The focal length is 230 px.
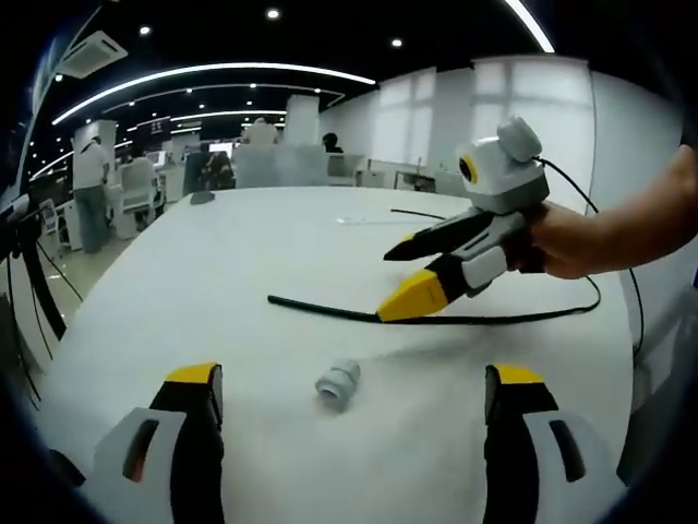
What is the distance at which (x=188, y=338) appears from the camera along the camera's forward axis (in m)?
0.160

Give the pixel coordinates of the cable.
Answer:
(328,311)

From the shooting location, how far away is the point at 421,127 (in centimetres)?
310.5

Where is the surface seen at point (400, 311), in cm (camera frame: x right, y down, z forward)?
(3.6, 3.5, 16.8)

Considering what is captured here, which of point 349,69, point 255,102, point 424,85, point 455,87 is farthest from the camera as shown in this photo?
point 255,102

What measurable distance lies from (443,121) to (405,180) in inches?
44.21

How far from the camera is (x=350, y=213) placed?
62.8 cm

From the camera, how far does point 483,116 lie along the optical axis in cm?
212.6

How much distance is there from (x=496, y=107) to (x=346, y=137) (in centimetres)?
393.9

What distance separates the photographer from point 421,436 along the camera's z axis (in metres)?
0.111

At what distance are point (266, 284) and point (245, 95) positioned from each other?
6.868 m

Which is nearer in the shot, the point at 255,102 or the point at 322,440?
the point at 322,440

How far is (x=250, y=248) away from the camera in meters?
0.351

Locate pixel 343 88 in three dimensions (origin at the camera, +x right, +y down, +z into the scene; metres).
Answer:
(-0.229, -4.274, 4.415)

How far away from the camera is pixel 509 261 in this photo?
158mm

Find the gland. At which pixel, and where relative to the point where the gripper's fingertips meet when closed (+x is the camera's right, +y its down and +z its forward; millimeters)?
(339, 382), offset (-11, 15, 15)

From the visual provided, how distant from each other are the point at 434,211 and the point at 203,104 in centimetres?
725.7

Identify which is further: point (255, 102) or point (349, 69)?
point (255, 102)

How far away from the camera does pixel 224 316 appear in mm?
197
